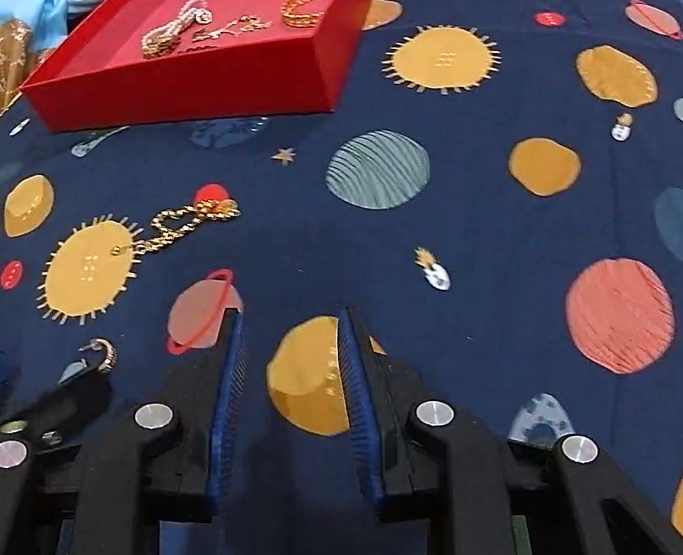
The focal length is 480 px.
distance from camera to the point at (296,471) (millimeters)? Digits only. 161
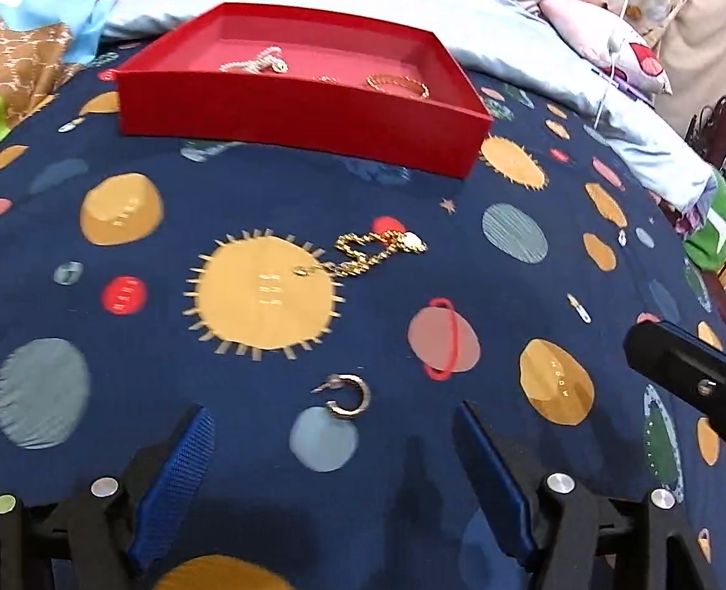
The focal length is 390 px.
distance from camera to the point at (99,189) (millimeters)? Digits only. 178
